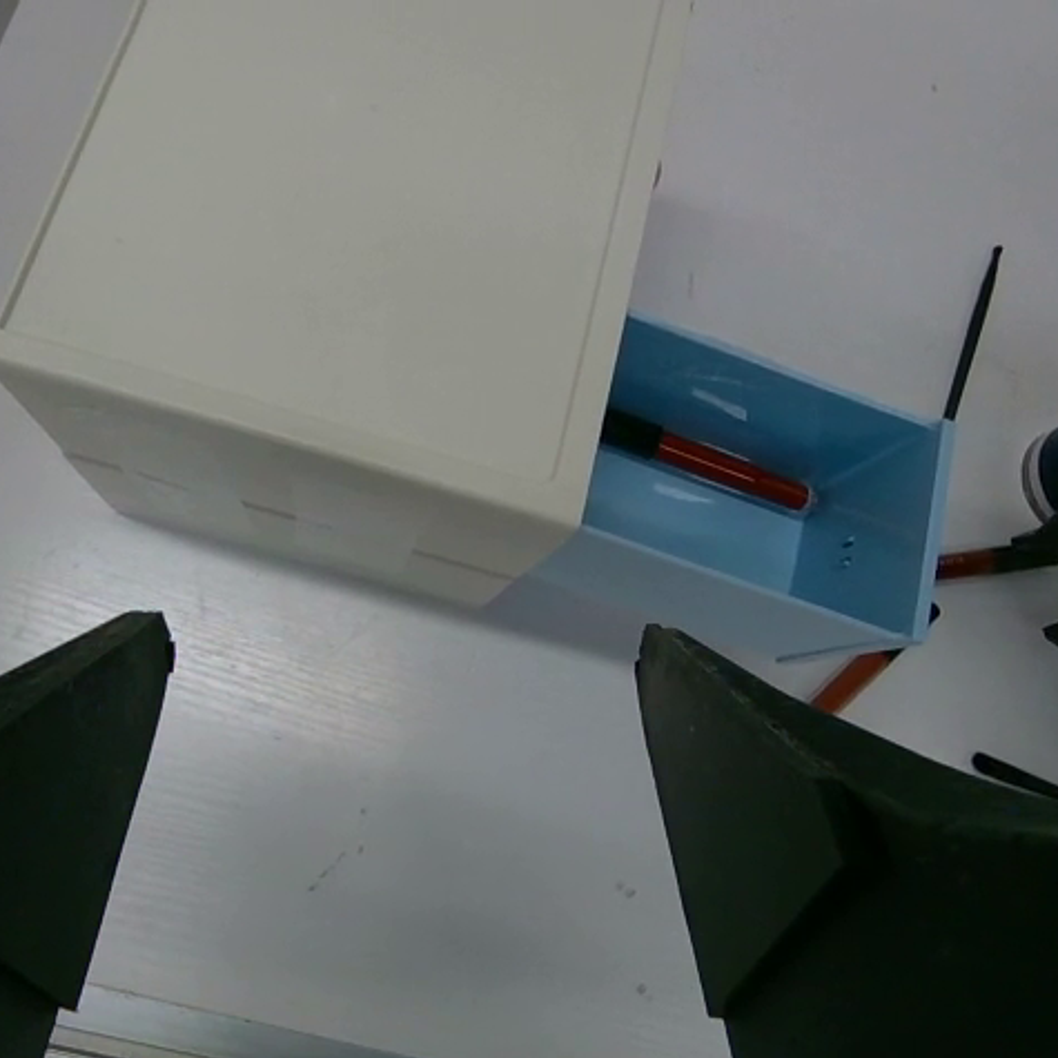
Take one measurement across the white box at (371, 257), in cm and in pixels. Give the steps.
Real size: about 16.4 cm
Edges: (59, 191), (623, 312)
Size in pixels = sqrt((623 - 59)^2 + (312 - 191)^2) = 577 px
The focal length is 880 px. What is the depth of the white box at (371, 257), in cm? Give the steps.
Depth = focal length * real size / size in pixels = 880 * 16.4 / 577 = 25.0 cm
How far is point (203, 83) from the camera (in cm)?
25.7
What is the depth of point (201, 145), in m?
0.252
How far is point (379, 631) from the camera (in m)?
0.388
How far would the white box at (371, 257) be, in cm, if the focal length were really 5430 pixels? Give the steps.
Depth = focal length * real size / size in pixels = 5430 * 16.4 / 577 = 154.3 cm
